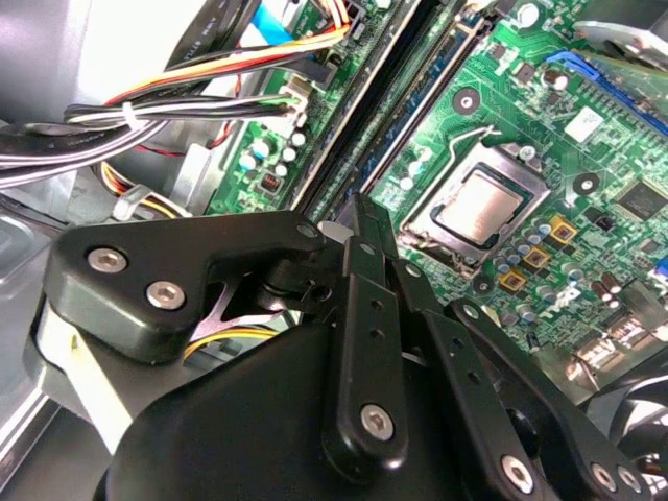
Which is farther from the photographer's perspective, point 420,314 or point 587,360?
point 587,360

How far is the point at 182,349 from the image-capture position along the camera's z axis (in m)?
0.076

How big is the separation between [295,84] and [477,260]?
0.433ft

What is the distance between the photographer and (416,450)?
72mm

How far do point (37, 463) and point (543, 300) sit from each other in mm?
270

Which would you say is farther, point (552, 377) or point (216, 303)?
point (552, 377)

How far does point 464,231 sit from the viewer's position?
0.698ft

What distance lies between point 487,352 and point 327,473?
0.066m

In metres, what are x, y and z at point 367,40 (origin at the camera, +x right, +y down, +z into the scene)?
(0.015, -0.086, 0.171)

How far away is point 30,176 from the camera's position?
14.1 centimetres

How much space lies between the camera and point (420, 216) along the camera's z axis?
212 mm

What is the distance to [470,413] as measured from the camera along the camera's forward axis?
7.6 centimetres

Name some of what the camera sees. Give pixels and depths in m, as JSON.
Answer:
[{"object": "ram", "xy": [402, 114], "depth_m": 0.184}]

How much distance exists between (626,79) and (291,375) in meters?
0.154

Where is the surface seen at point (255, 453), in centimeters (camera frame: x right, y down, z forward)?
(-1.1, 3.0, 5.9)

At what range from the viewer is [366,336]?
83 millimetres

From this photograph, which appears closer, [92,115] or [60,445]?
[92,115]

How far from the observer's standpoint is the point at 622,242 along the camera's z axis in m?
0.217
